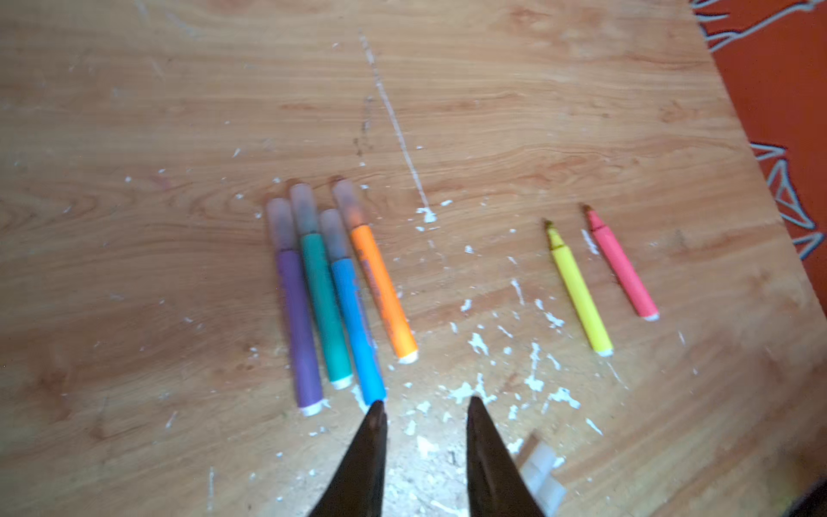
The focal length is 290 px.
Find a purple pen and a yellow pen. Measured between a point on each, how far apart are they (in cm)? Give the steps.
Purple pen: at (280, 216), depth ≈ 20.1 cm
Yellow pen: at (561, 252), depth ≈ 27.0 cm
Gap across the image ≈ 22.9 cm
Depth gap = 27.0 − 20.1 = 6.9 cm
Total distance = √(gap across the image² + depth gap²) = √(22.9² + 6.9²) = 23.9 cm
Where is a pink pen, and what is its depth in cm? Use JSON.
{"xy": [618, 261], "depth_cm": 29.0}
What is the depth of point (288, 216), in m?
0.203
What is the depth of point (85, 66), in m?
0.194
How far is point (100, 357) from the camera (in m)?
0.165
